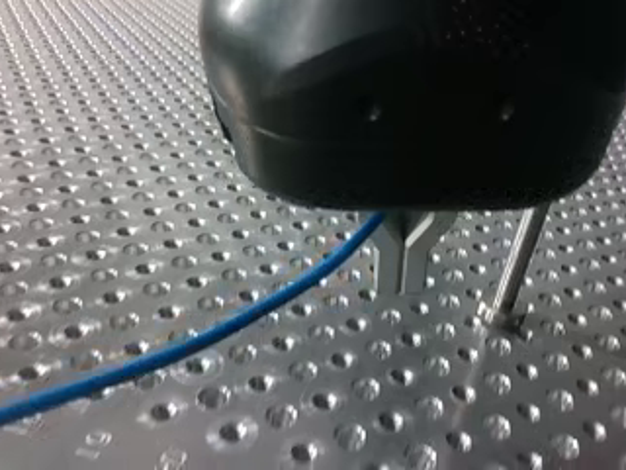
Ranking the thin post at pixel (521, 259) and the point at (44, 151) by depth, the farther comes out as the point at (44, 151).
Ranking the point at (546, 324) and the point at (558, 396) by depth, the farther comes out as the point at (546, 324).
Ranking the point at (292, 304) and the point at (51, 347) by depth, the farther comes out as the point at (292, 304).
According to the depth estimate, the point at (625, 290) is 24.8 cm from the camera.
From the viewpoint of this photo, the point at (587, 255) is 27.2 cm away.
